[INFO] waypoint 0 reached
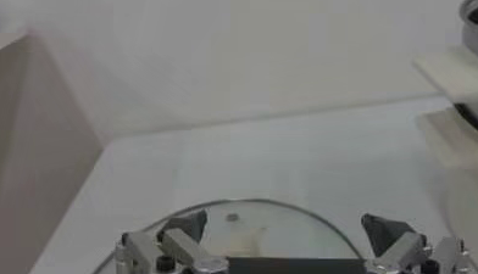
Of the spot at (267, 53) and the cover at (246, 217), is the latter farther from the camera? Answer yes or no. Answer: no
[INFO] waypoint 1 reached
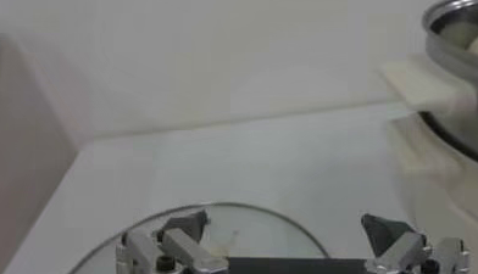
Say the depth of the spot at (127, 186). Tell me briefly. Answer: Depth: 0.558 m.
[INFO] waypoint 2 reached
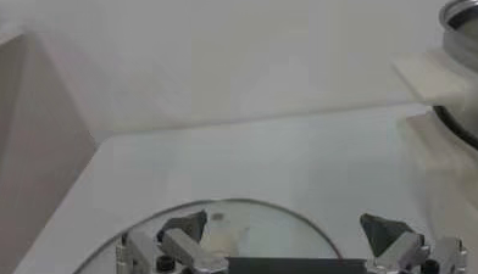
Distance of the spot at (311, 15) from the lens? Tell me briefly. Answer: 0.586 m.
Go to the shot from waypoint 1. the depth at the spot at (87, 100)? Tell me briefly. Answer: 0.665 m from the camera.
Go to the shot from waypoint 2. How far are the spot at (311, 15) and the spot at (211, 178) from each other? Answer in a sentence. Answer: They're about 0.280 m apart.
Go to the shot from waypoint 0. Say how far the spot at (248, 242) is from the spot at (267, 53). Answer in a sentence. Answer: The distance is about 0.311 m.
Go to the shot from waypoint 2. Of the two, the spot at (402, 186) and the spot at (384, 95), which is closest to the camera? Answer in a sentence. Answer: The spot at (402, 186) is closer to the camera.
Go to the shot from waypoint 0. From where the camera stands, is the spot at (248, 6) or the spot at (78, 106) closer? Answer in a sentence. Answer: The closer one is the spot at (248, 6).
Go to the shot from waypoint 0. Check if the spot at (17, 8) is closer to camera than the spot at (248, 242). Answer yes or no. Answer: no
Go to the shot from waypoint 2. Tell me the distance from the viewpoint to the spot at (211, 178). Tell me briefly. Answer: About 0.543 m.
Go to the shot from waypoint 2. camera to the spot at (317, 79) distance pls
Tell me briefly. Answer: 0.635 m from the camera.
